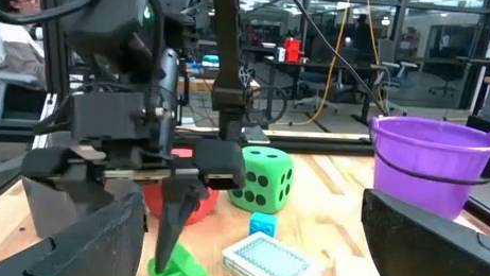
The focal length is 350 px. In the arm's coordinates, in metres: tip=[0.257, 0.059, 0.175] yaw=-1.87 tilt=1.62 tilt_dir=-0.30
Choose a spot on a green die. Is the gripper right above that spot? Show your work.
Green die: pixel (262, 196)
Where the gripper would land: below the picture
Gap right in the picture ≈ 0.040 m
Gap up in the picture ≈ 0.348 m
Picture right, in the arm's axes = (cos(yaw), sin(yaw)) = (cos(-1.87), sin(-1.87)) = (-0.295, -0.956)
Picture up, in the arm's axes = (-sin(yaw), cos(yaw)) = (0.956, -0.295)
Move = gap right · picture right + gap up · picture up = 0.040 · (-0.295, -0.956) + 0.348 · (0.956, -0.295) = (0.321, -0.141) m
Target = tip + move = (0.257, 0.059) + (0.321, -0.141) = (0.578, -0.082) m
Distance to move = √(0.321² + (-0.141)²) = 0.351 m
Lined up (within 0.02 m)? 0.351 ≥ 0.02, so no
